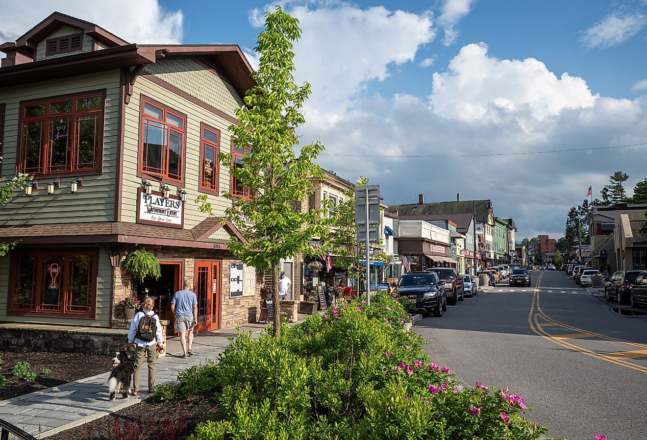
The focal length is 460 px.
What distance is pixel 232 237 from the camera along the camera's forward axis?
918cm

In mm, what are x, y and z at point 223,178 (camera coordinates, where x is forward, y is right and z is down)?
(15906, -3455, -1428)

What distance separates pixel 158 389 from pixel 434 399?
185 inches

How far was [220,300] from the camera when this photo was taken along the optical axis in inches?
603

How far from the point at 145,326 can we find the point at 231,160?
3.59 meters

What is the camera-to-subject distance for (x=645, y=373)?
9.77 m

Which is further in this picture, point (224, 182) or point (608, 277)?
point (608, 277)

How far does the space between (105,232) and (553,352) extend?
1188 centimetres

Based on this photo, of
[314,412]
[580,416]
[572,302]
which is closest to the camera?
[314,412]

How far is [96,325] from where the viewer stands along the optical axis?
37.6 feet

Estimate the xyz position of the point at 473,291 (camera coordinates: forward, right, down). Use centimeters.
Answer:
(3516, 1145, 543)

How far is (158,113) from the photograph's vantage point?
519 inches

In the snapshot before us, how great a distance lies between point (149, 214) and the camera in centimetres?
1240

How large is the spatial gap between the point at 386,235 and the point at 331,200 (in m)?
31.0

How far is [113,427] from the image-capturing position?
600cm

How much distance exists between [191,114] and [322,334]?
1065 centimetres

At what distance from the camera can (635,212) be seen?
47.2 meters

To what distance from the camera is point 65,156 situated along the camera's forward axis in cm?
1251

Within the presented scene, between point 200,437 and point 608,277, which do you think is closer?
point 200,437

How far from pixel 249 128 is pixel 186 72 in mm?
3149

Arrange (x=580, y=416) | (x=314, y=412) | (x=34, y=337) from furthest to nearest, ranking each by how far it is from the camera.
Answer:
(x=34, y=337) > (x=580, y=416) > (x=314, y=412)

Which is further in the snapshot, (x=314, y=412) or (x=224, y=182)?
(x=224, y=182)

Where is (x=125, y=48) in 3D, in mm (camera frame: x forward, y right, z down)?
(11367, -4872, -4220)
